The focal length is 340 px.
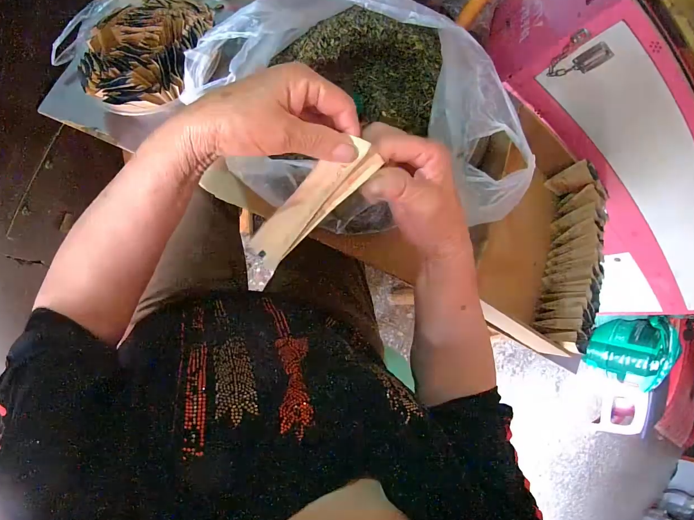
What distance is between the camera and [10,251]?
351 millimetres

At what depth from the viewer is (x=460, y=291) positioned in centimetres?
28.9

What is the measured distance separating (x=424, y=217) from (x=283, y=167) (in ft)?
0.54

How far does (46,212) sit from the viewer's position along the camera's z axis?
0.41m

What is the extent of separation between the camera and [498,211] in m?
0.36

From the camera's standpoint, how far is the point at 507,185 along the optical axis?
33.5cm

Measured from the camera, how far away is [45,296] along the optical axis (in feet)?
0.58

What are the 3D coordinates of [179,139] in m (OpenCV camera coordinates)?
(-0.101, -0.075, 0.182)

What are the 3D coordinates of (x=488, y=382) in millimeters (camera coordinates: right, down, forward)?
(152, 127, 324)

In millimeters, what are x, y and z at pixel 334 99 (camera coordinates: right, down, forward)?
(-6, -106, 209)

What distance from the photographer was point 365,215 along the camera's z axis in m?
0.40

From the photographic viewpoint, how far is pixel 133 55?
262 millimetres

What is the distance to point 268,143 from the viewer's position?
0.20 meters
